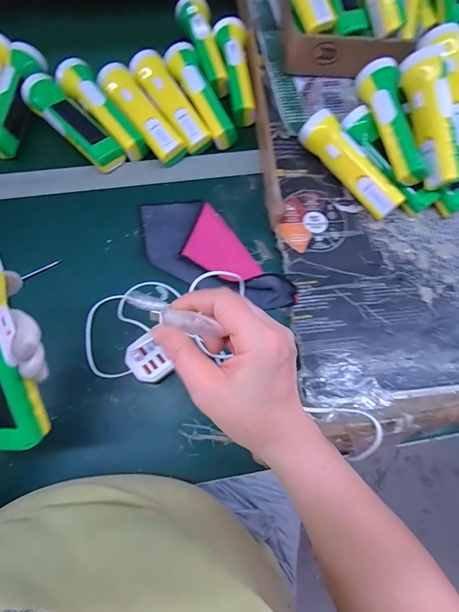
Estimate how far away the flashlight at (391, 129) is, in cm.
45.2
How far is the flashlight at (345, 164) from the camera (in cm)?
47.3
